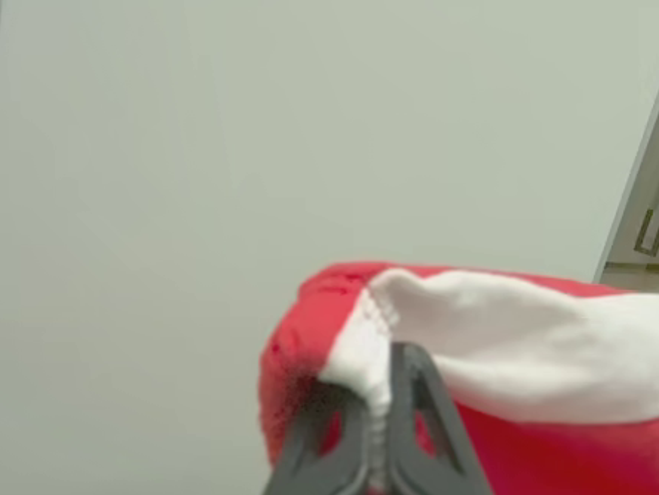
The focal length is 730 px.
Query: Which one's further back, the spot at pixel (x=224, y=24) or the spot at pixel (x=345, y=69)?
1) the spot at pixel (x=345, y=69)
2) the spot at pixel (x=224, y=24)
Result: 1) the spot at pixel (x=345, y=69)
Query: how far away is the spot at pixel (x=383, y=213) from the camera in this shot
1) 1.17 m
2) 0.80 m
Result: 2) 0.80 m
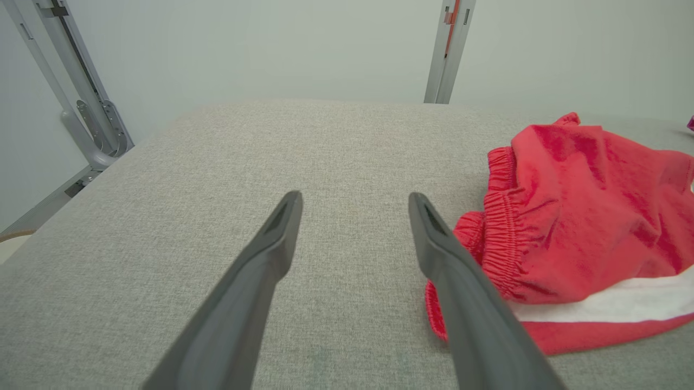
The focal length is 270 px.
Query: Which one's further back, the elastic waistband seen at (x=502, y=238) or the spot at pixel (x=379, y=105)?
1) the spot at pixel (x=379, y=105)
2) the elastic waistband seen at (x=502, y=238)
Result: 1) the spot at pixel (x=379, y=105)
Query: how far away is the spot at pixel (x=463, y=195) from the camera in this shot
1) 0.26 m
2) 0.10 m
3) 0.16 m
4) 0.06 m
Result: 1) 0.26 m
